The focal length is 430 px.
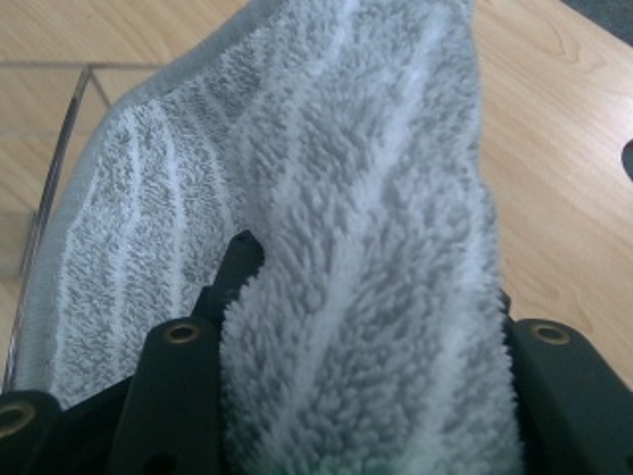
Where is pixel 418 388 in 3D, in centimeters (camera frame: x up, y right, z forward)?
(-2.2, 1.4, 6.1)

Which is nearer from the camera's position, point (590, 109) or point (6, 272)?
point (6, 272)

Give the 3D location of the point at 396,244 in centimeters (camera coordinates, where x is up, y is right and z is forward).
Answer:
(-0.1, 1.3, 6.9)

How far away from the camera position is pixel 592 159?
301 mm

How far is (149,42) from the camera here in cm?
30.9

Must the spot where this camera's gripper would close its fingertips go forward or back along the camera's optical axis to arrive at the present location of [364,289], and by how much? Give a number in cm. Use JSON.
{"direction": "back", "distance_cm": 4.5}

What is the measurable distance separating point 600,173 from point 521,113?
0.216 ft

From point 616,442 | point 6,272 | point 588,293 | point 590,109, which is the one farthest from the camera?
point 590,109

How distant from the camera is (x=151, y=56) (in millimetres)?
304

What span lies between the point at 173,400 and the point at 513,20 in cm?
38.9

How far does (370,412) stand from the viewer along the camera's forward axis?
0.200 feet

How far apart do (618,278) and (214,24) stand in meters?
0.33

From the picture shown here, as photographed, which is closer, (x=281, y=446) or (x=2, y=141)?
(x=281, y=446)

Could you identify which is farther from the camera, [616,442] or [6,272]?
[6,272]

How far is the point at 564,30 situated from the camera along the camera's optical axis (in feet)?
1.13

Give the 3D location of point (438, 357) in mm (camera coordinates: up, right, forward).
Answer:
(-18, 18, 63)

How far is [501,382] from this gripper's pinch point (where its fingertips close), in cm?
5.4

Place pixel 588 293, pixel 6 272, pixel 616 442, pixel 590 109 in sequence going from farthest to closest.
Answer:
pixel 590 109, pixel 588 293, pixel 6 272, pixel 616 442

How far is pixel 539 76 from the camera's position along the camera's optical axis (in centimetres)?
32.6

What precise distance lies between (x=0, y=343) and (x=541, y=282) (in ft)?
1.02

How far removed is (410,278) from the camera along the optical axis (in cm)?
6.7

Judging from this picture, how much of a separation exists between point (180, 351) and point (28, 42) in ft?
1.11

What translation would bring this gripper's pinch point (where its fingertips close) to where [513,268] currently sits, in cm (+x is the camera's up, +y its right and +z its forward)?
(-1.0, 11.5, 15.4)

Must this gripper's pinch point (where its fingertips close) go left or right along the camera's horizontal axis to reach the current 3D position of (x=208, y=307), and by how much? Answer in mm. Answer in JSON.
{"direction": "left", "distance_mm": 25}

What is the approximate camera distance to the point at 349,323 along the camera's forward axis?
66 millimetres

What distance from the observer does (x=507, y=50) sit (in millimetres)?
332

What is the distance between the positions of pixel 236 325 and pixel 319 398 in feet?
0.07
